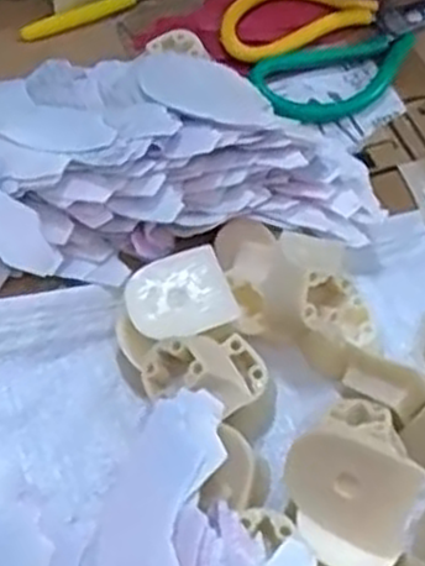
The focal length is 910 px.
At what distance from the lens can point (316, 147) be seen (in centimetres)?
46.5

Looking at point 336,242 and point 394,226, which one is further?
point 394,226

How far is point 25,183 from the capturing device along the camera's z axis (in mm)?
442

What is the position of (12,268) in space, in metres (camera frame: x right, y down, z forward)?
(-0.100, -0.007, 0.448)

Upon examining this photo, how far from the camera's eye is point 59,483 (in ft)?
1.36

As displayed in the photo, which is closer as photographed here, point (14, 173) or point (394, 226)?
point (14, 173)

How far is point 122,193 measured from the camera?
45.2cm

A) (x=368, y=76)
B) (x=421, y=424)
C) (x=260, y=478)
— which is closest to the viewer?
(x=260, y=478)

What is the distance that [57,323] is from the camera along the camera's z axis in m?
0.45

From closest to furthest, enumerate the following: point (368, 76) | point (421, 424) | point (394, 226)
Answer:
point (421, 424), point (394, 226), point (368, 76)

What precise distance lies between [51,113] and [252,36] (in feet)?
0.53

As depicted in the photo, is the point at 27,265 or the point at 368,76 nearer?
the point at 27,265

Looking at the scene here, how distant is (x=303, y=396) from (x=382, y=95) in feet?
0.67

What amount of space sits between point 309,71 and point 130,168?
0.17 m

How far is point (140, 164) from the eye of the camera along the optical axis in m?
0.45

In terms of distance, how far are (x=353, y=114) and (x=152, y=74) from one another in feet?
0.41

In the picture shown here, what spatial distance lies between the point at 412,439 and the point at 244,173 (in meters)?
0.15

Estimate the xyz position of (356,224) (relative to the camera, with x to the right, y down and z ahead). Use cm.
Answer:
(7.2, -3.0, 47.1)

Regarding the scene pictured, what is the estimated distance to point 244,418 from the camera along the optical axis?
443mm

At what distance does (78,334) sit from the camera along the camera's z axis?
45.2 centimetres

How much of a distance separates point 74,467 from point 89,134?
16.2cm

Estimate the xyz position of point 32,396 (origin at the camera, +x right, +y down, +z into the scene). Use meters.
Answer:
(-0.087, 0.055, 0.438)

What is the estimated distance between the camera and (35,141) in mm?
452
